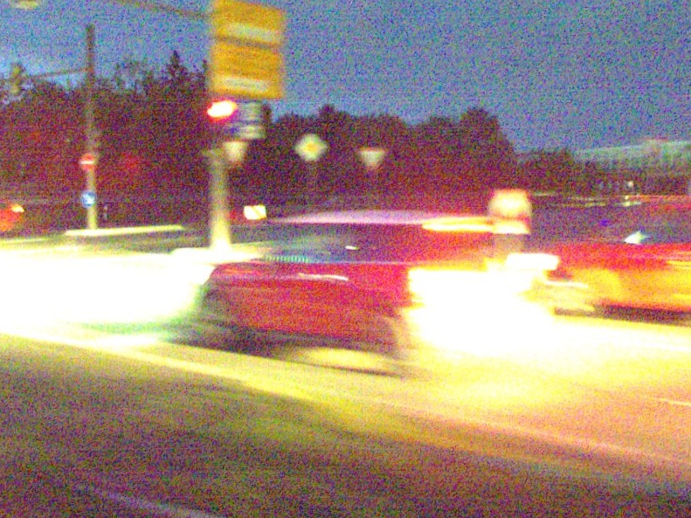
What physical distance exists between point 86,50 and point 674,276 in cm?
2445

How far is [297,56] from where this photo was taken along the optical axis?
72.3ft

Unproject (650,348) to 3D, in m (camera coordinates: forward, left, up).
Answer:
(9.21, -3.07, -0.87)

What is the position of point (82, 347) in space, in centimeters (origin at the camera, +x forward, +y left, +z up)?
(950, 293, -95)

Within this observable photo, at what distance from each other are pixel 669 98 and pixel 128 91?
135ft

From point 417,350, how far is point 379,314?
0.49 meters

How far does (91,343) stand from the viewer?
9.84 meters

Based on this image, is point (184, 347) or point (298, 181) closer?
point (184, 347)

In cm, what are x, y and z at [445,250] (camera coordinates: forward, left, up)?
(794, -88, 8)

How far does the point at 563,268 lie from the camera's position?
1128cm

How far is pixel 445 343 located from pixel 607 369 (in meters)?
1.71

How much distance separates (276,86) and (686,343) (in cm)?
1459

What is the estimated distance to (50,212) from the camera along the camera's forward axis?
5034 centimetres

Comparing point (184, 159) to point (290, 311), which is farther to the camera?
point (184, 159)

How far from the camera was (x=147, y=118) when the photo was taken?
209ft

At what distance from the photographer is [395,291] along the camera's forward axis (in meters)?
7.77

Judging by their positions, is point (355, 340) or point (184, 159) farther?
point (184, 159)

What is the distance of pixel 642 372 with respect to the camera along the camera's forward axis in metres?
8.08

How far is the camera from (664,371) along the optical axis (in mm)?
8116

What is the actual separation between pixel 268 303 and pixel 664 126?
24553mm

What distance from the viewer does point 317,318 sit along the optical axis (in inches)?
328

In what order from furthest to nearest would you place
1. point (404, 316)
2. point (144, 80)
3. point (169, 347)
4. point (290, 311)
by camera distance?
point (144, 80), point (169, 347), point (290, 311), point (404, 316)

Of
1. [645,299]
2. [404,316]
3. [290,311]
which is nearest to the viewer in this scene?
[404,316]
